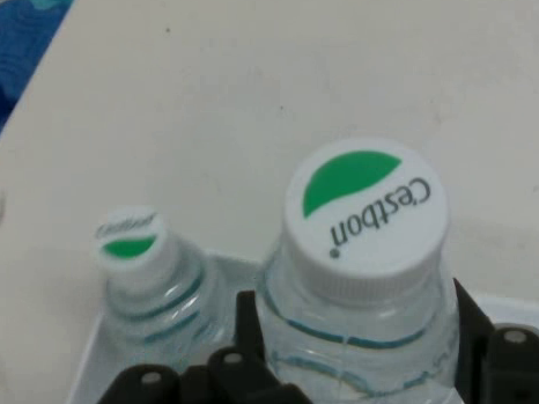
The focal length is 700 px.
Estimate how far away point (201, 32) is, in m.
0.591
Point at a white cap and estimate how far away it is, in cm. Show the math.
Position in the image: (135, 242)
Edge pixels: (113, 212), (158, 284)
Apparent size = √((158 - 113)² + (284 - 212)²) = 85 px
Physical size ≈ 3.4 cm
Distance from the camera = focal length · physical size / apparent size = 700 · 3.4 / 85 = 28.0 cm
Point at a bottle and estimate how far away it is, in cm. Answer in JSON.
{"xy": [169, 310], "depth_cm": 29.6}
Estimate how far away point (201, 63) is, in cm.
57.4
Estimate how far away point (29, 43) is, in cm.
67.9
